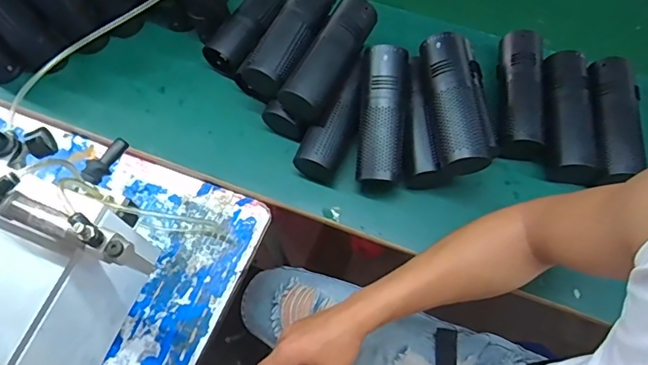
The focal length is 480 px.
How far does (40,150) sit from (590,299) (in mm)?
631

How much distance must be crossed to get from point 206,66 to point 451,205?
38.7 cm

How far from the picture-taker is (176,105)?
0.671m

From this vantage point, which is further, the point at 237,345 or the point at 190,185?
the point at 237,345

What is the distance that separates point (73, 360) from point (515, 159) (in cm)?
55.6

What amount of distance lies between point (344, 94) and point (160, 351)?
372 millimetres

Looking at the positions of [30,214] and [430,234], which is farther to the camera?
[430,234]

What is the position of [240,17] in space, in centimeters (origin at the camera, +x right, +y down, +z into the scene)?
(-11.2, -22.1, 64.5)

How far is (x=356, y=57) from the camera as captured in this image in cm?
59.8

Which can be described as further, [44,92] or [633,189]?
[44,92]

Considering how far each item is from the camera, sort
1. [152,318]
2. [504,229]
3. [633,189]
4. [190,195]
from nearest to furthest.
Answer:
[633,189] < [504,229] < [152,318] < [190,195]

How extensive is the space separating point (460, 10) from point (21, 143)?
0.660 metres

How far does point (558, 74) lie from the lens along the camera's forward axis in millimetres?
601

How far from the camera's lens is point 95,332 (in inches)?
20.33

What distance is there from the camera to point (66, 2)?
0.620m

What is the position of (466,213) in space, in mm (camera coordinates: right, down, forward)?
(173, 38, 584)

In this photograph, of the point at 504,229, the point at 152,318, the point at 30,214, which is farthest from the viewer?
the point at 152,318

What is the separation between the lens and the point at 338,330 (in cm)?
49.5

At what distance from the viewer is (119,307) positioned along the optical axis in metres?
0.546

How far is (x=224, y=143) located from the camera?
64.2cm

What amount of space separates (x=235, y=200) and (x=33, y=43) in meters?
0.349

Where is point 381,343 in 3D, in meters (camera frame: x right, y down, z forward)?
(0.071, 0.196, 0.589)

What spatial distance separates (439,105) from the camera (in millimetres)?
547
